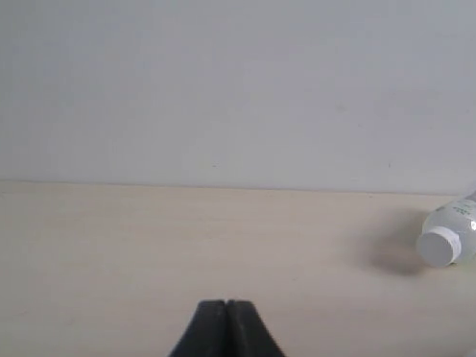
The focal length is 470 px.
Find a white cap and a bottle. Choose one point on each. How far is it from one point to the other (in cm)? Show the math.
White cap: at (440, 247), depth: about 49.0 cm
Bottle: at (456, 230), depth: about 49.7 cm
Gap in the image plane: about 2.6 cm
Depth gap = 49.7 - 49.0 = 0.7 cm
Distance = sqrt(gap in the image plane^2 + depth gap^2) = sqrt(2.6^2 + 0.7^2) = 2.7 cm
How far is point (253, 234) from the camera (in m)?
0.58
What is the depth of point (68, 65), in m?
0.62
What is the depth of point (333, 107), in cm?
64.4
